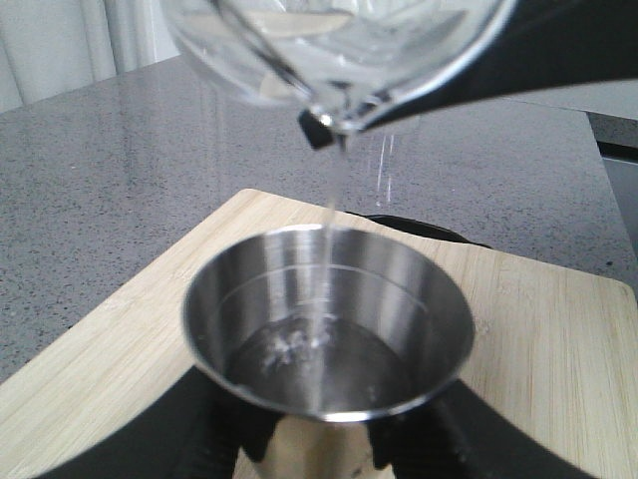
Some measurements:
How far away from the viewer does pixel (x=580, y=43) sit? The camera is 3.0 inches from pixel (x=580, y=43).
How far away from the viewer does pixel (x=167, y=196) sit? The camera is 16.1 inches from pixel (x=167, y=196).
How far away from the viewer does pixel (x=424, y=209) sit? The camera is 16.6 inches from pixel (x=424, y=209).
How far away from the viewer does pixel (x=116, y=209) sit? The camera is 15.2 inches from pixel (x=116, y=209).
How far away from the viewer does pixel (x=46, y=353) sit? The camera is 9.2 inches from pixel (x=46, y=353).
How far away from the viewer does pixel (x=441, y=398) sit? The camera is 3.3 inches from pixel (x=441, y=398).
